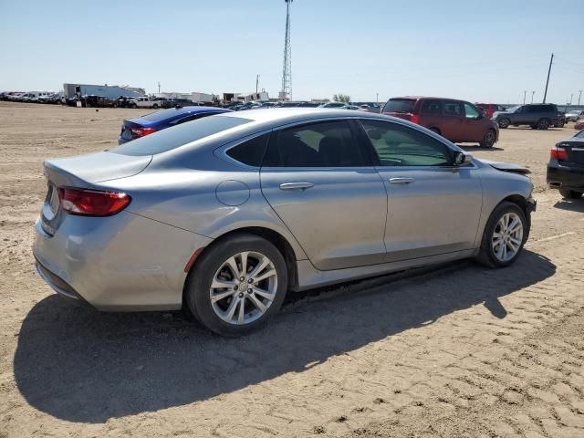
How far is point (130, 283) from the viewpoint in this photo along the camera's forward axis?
315 cm

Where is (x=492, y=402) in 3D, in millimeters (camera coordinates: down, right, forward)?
(1051, 1145, 2859)

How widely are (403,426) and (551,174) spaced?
25.3 ft

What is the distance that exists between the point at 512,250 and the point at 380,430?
11.0 ft

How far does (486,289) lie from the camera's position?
15.1 feet

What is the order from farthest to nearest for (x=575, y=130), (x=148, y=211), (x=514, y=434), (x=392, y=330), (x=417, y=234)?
(x=575, y=130)
(x=417, y=234)
(x=392, y=330)
(x=148, y=211)
(x=514, y=434)

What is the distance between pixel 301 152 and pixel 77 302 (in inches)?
75.9

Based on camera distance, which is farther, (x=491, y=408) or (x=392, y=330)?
(x=392, y=330)

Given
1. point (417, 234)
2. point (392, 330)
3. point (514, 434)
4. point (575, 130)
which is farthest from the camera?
point (575, 130)

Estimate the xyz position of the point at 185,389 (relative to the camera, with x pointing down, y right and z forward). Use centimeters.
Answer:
(100, -63, 294)

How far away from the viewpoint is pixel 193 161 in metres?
3.45

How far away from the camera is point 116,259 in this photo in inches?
121

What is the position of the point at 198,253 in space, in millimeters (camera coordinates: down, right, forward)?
(225, -616, 3293)

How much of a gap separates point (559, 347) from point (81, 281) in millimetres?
3248

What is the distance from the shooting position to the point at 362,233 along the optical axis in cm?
404

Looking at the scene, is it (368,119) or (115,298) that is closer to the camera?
(115,298)

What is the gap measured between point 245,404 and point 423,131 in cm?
304

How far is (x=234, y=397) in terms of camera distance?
2.88 metres

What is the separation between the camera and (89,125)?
27438mm

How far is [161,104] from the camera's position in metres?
64.6

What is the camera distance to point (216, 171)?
3.44 m

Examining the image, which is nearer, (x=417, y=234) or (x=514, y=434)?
(x=514, y=434)

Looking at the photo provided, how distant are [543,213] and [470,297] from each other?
449 centimetres
